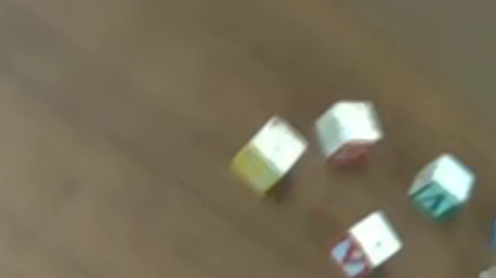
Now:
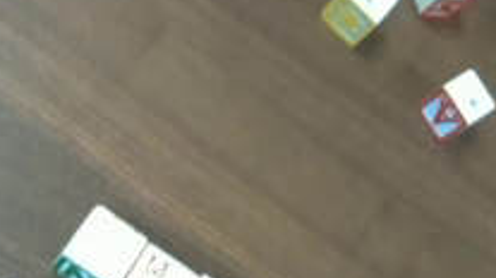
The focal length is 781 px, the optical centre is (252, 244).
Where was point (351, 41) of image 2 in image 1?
[260, 189]
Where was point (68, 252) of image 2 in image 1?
out of view
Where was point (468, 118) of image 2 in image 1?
[375, 259]
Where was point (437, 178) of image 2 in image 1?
out of view
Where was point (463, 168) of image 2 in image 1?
out of view
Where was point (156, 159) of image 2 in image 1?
out of view
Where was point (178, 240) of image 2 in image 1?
out of view
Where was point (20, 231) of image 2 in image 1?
out of view
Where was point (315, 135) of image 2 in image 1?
out of view
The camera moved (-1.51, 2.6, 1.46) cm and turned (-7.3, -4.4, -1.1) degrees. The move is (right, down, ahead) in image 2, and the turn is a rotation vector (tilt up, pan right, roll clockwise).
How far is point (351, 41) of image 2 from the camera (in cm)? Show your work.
In image 1: (260, 189)
Lens distortion: small
Corrected for the turn = (260, 189) rotated by (7.3, 4.4, 1.1) degrees = (323, 88)
Disparity in y = 88 − 41 = 47 px
Pixels from centre = 88 − 244 = -156 px
Depth = (focal length × move down − pixels from centre × move ahead) / disparity = (781 × 2.6 − (-156) × 1.46) / 47 = (2030.6 − (-227.76)) / 47 = 2258.36 / 47 = 48.1 cm
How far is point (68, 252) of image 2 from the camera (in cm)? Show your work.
In image 1: out of view, so can't triangulate
Depth by eye ≈ 34.5 cm
